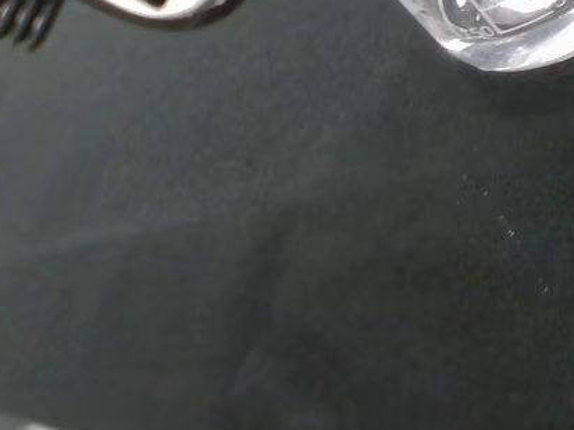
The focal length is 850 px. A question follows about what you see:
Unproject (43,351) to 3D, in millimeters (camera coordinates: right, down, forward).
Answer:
(-82, 46, 288)

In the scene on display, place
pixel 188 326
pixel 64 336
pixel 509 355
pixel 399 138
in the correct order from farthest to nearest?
pixel 64 336, pixel 188 326, pixel 399 138, pixel 509 355

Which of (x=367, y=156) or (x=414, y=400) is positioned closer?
(x=414, y=400)

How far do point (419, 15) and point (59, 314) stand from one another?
0.533ft

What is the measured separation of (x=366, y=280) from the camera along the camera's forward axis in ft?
0.69

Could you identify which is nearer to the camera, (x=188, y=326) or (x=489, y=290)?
(x=489, y=290)

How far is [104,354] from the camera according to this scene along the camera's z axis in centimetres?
26.6

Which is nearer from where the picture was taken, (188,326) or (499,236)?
(499,236)

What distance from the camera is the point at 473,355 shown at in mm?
182

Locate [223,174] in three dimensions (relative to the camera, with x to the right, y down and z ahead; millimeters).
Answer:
(-20, -13, 267)

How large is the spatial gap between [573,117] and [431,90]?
0.04 m

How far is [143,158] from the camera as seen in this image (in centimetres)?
30.1

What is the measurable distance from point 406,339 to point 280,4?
0.14 m

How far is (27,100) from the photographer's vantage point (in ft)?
1.27

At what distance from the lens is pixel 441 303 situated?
193 mm

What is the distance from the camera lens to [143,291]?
26.6 cm

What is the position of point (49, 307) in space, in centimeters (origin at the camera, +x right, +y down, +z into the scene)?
(-8.3, 3.2, 29.8)

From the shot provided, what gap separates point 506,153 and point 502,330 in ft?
0.14

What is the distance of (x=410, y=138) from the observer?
221mm

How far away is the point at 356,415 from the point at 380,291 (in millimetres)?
30

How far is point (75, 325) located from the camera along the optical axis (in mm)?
283

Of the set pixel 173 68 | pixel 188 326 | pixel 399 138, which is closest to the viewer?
pixel 399 138

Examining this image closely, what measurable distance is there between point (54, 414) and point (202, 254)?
2.77 inches
